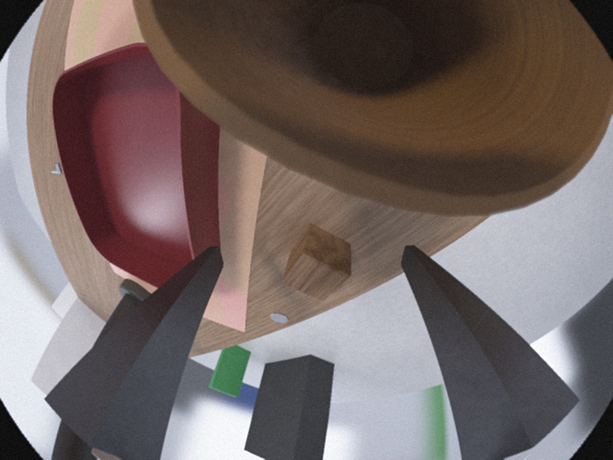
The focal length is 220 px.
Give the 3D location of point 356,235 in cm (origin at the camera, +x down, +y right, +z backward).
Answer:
(0.4, 3.6, -15.6)

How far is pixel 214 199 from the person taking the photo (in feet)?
0.480

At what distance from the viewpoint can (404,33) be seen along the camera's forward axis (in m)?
0.069

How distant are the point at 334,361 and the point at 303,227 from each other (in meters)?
2.410

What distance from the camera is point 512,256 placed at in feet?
3.045

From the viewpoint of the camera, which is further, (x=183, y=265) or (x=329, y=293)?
(x=183, y=265)

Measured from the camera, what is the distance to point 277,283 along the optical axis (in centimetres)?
20.2

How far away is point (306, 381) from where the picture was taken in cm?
174.7

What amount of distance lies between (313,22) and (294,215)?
121 millimetres

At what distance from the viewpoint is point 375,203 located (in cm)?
13.7

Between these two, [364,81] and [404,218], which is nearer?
[364,81]

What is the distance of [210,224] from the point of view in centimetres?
15.0

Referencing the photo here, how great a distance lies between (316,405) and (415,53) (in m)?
2.362

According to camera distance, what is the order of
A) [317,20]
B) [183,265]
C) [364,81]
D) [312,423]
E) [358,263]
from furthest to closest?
[312,423] → [183,265] → [358,263] → [364,81] → [317,20]

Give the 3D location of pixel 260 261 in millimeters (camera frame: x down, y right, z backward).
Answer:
(27, -41, -187)

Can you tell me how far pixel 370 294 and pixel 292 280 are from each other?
4.077 ft

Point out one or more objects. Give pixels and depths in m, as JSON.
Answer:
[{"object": "cube", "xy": [318, 263], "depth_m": 0.130}, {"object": "cup", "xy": [430, 101], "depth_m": 0.052}, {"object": "coin", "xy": [278, 317], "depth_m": 0.239}, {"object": "tray", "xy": [137, 163], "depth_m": 0.137}]

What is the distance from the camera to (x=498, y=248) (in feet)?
2.998
